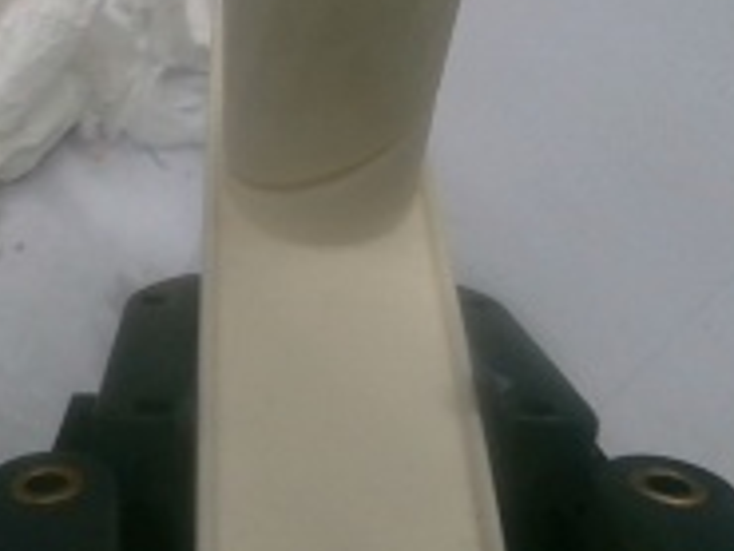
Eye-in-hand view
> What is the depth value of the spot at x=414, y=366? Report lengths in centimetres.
about 8.8 centimetres
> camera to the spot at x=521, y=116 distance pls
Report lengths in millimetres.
about 262 millimetres
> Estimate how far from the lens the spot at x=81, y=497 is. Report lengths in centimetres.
about 6.7 centimetres
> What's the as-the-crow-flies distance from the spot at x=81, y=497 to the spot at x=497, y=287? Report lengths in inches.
about 6.4 inches
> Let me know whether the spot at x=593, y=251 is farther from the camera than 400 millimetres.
no
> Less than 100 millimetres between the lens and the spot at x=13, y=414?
no
